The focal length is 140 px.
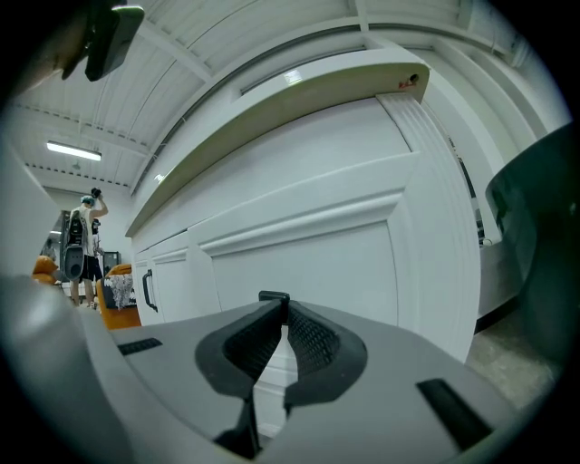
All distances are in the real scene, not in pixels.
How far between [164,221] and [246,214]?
0.259 metres

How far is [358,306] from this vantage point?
0.108 m

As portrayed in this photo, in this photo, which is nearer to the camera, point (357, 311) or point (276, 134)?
point (357, 311)

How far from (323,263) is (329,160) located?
0.101 meters

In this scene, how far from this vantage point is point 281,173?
14.3 cm

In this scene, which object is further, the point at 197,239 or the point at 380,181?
the point at 197,239

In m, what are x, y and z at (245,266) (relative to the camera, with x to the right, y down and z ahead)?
(-0.051, 0.040, 0.154)

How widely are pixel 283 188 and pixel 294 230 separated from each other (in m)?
0.047

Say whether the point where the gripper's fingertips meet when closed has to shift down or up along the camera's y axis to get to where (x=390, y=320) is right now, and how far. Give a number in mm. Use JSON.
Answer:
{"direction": "down", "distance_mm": 26}

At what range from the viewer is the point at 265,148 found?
15.4 cm

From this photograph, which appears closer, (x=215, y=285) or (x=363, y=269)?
(x=363, y=269)

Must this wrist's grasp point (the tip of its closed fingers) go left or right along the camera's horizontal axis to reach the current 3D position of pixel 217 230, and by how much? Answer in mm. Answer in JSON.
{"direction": "left", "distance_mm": 87}

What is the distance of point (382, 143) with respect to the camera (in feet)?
0.345

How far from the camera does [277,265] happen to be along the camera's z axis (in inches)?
5.51

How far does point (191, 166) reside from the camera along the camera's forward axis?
0.185 m

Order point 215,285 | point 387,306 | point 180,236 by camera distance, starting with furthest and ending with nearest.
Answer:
point 180,236
point 215,285
point 387,306

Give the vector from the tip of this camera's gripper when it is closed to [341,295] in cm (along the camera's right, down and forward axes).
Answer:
(5.5, 0.5, 0.9)

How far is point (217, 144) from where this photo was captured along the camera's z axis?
16.0 centimetres

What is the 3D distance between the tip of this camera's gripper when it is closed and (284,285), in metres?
0.029

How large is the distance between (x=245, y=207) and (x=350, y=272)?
0.432 ft

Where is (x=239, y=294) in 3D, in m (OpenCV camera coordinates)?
(-0.061, 0.075, 0.155)

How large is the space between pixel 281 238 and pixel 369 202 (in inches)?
3.57

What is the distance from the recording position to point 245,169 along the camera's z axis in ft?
0.537

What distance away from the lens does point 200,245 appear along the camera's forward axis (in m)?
0.184

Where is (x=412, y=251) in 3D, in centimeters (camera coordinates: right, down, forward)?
(11.0, 1.7, 9.7)

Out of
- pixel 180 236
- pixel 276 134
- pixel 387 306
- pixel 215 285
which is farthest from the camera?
pixel 180 236

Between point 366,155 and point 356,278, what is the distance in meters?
0.116
